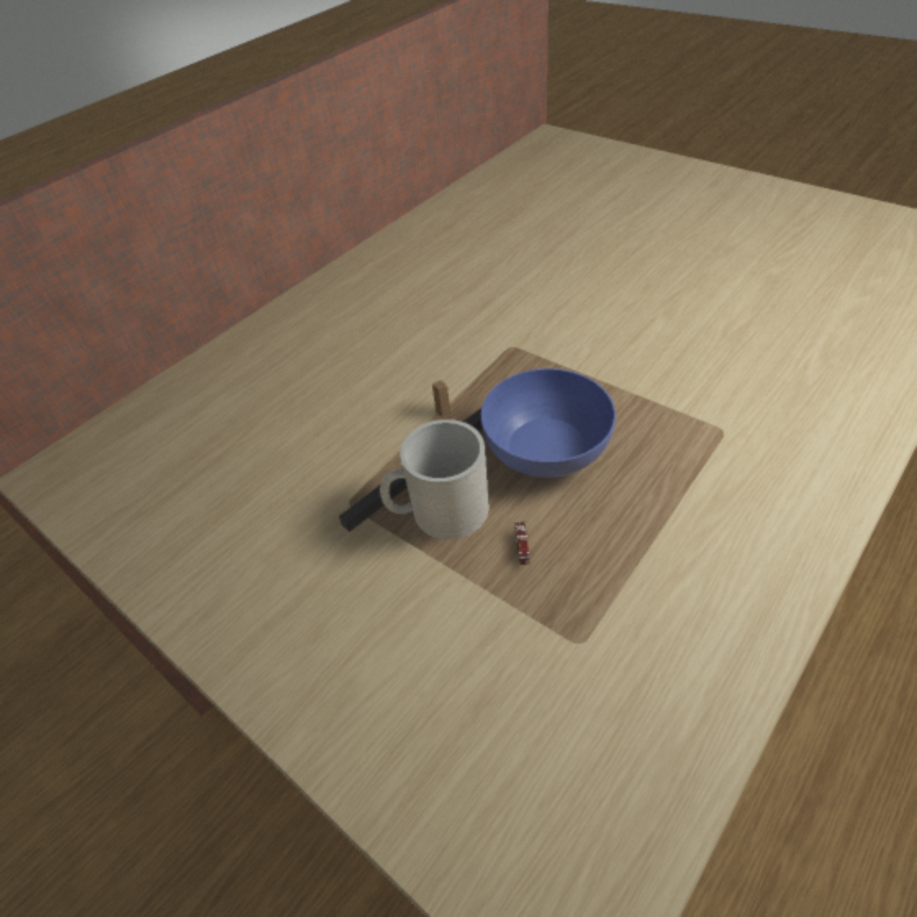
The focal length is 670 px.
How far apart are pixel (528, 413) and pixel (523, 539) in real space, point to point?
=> 211 millimeters
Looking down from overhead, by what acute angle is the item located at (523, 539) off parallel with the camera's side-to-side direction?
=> 87 deg
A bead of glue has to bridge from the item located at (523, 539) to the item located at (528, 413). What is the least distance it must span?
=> 60 millimeters
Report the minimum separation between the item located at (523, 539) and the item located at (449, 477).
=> 39 millimeters
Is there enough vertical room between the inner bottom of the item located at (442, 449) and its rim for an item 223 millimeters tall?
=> no
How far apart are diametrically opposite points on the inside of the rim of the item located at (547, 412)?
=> 162 millimeters
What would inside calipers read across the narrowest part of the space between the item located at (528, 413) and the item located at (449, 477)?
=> 26 millimeters
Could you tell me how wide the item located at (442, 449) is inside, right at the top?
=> 85 millimeters
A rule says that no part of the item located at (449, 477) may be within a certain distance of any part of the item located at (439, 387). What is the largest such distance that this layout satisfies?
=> 115 millimeters
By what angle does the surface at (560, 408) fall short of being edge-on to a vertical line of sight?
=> 46 deg
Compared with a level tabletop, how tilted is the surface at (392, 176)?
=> 90 deg
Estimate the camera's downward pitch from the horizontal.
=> 48 deg
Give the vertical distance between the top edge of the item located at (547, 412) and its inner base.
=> 60 millimeters
